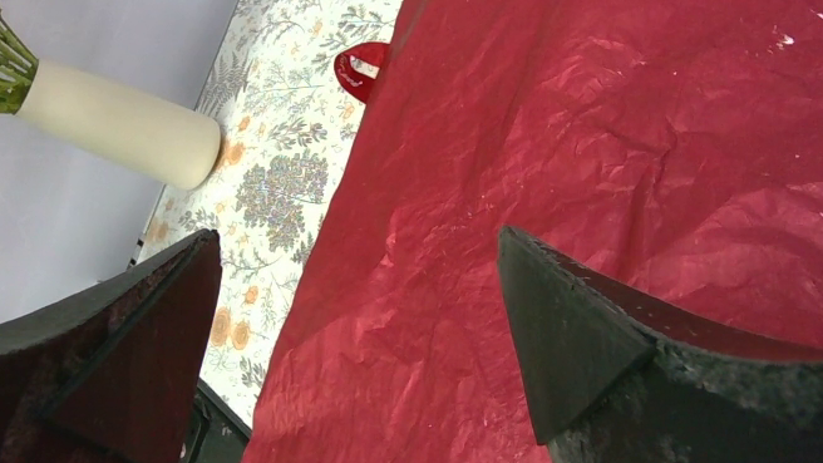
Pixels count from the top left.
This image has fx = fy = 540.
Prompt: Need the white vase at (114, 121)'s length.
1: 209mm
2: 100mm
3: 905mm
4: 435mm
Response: 1

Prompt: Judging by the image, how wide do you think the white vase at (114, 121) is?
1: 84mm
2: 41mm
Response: 1

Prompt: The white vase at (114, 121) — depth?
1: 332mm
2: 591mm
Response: 2

